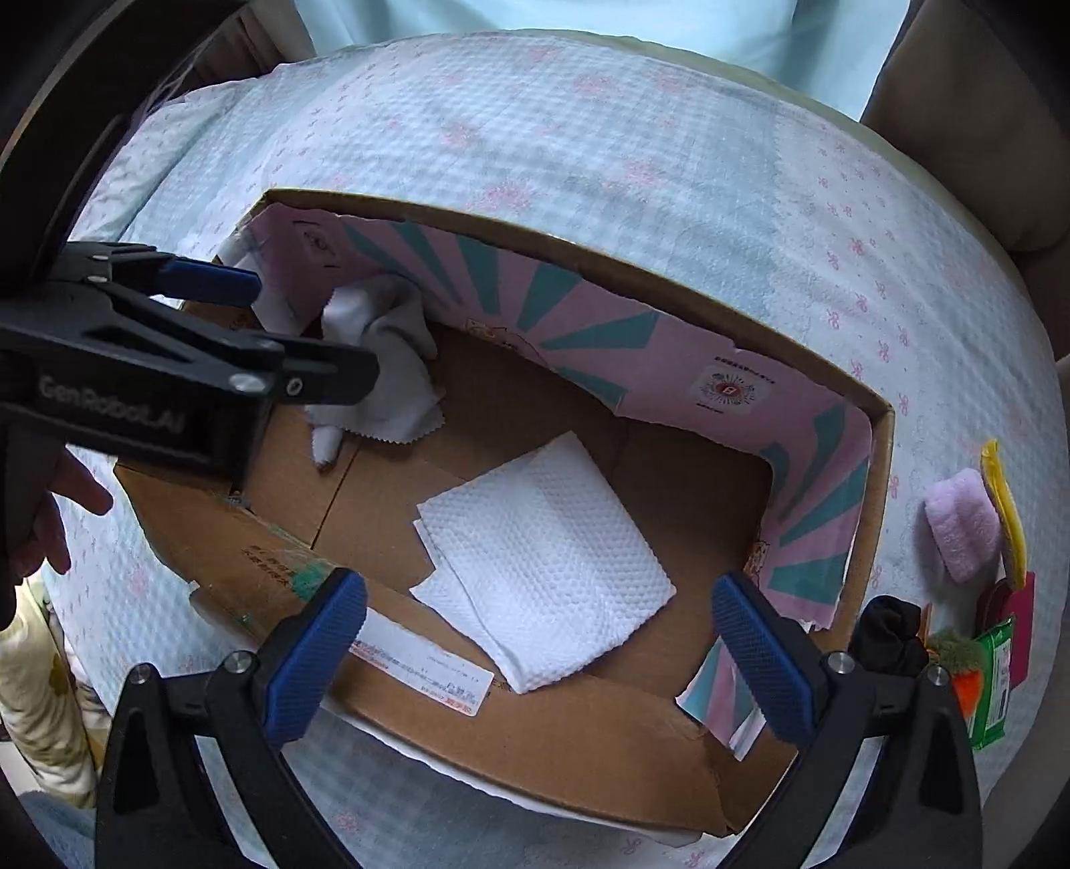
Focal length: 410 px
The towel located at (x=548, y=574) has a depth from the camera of 18.4 centimeters.
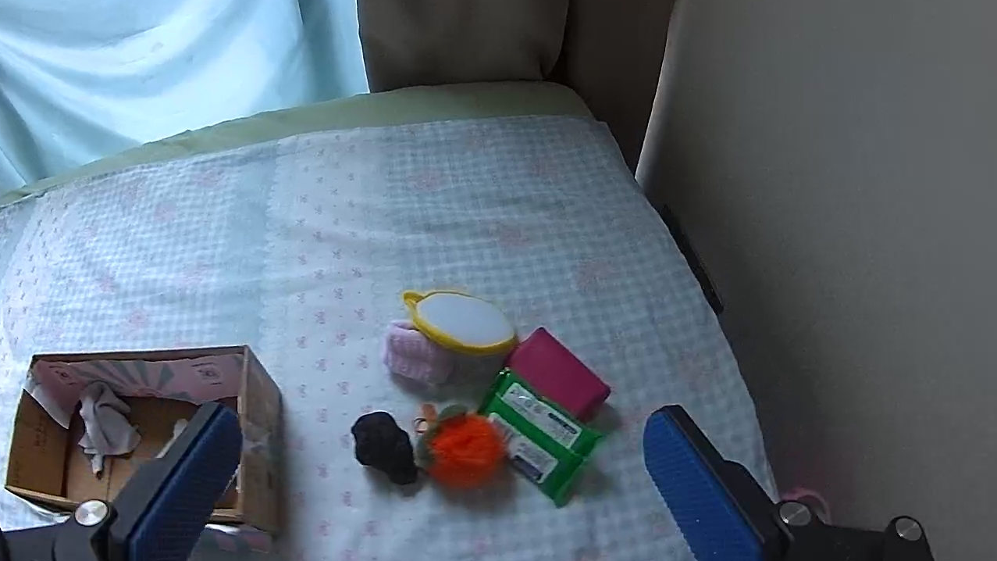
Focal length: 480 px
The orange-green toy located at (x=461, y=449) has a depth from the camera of 40.2 centimeters.
